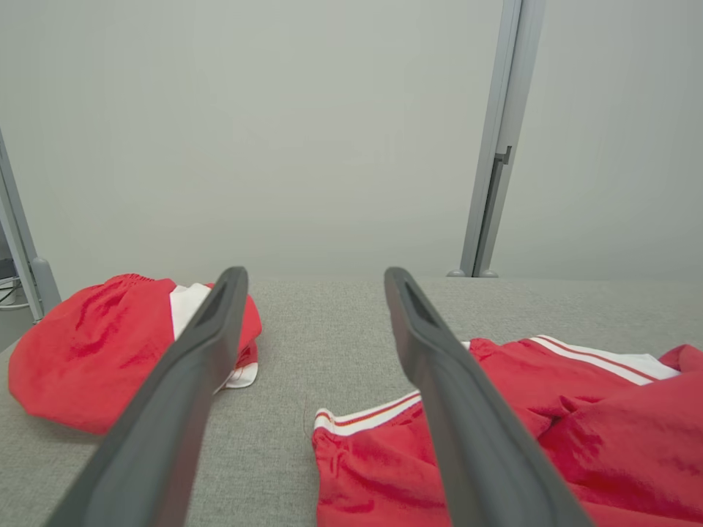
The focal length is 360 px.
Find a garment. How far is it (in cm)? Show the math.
Position in the image: (87, 356)
Edges: (40, 416), (144, 277)
Size in the image = √((144 - 40)² + (416 - 277)²) = 174 px
True size ≈ 13.8 cm
Distance from the camera = focal length · true size / size in the image = 360 · 13.8 / 174 = 28.6 cm
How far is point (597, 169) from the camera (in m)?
0.674
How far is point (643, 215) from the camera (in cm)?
70.4
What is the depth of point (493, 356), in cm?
29.4
